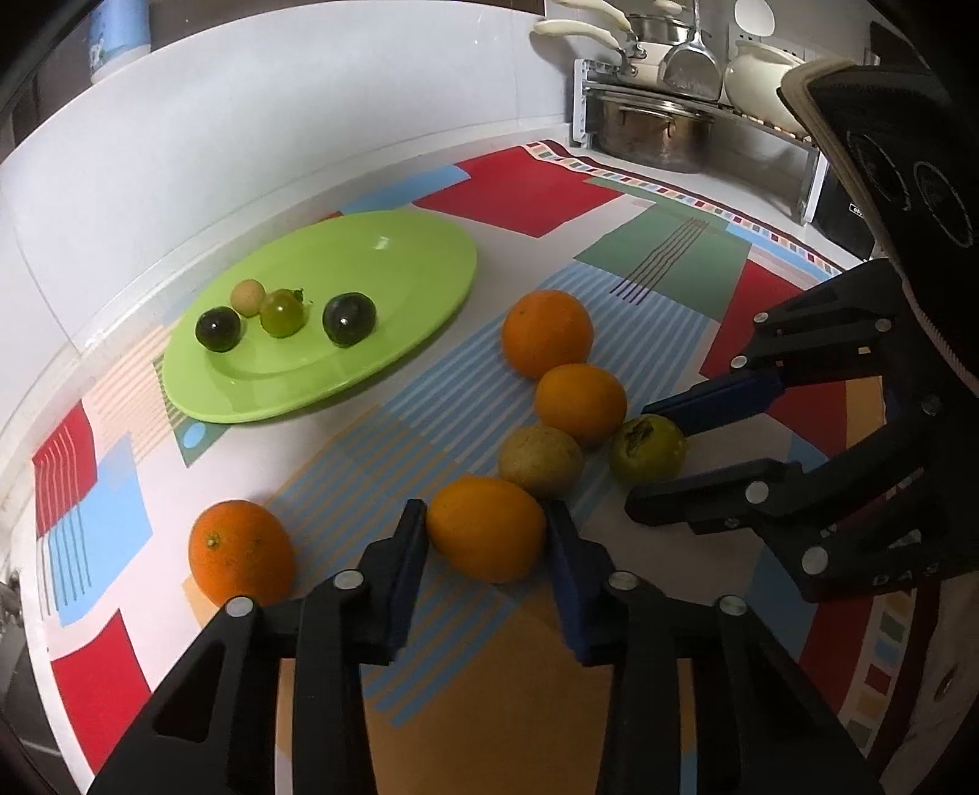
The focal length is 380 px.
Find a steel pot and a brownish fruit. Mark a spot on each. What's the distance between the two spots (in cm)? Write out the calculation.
Steel pot: pixel (651, 131), depth: about 37.9 cm
Brownish fruit: pixel (540, 459), depth: about 11.4 cm
Gap across the image: about 46.8 cm
Depth gap = 37.9 - 11.4 = 26.5 cm
Total distance = sqrt(gap across the image^2 + depth gap^2) = sqrt(46.8^2 + 26.5^2) = 53.8 cm
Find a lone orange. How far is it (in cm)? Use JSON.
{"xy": [240, 552], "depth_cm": 9.0}
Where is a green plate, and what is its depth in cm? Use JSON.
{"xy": [398, 262], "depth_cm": 22.7}
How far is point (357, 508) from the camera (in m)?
0.130
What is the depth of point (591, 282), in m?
0.214
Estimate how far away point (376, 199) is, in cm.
30.5
